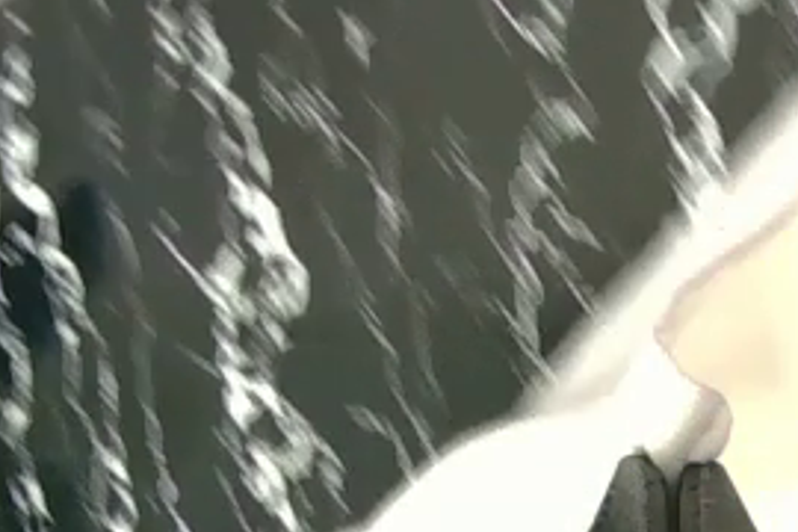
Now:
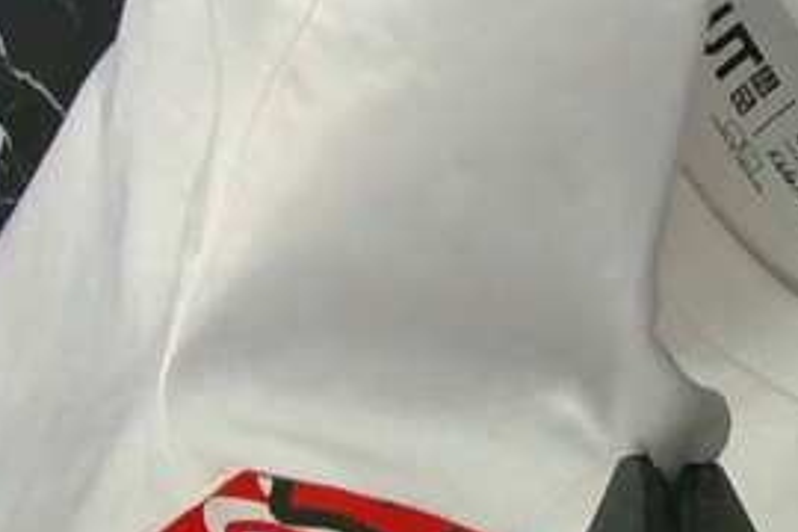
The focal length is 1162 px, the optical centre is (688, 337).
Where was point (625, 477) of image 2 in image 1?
on the gripper
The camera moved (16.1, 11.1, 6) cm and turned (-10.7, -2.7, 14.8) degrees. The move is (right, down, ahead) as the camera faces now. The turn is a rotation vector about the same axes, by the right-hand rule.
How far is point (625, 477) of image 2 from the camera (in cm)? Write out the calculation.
Match in image 1: it moves with the camera, so can't triangulate
Depth ≈ 13.6 cm
